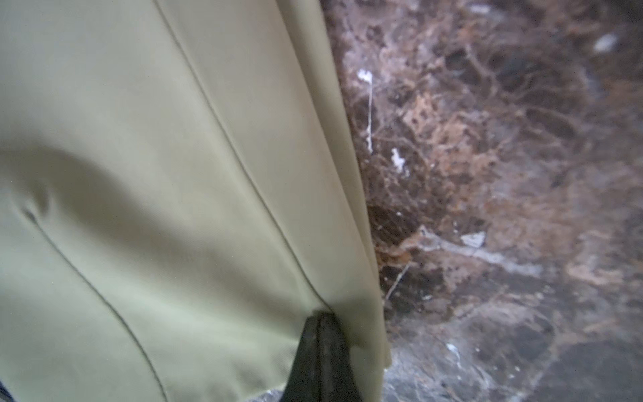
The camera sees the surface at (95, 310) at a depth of 8.9 cm.
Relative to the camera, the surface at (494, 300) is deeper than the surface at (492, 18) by 2.2 cm.
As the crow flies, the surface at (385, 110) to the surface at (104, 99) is 9.2 cm.
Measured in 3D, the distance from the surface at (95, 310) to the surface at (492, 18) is 16.5 cm.
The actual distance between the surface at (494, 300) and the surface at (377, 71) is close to 8.7 cm.
